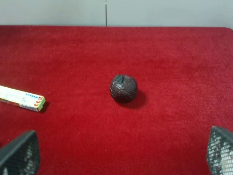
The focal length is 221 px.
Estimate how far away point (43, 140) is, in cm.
40.8
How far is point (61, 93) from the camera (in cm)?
48.2
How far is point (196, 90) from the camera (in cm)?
50.4
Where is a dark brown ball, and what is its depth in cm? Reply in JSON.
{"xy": [123, 88], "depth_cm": 43.5}
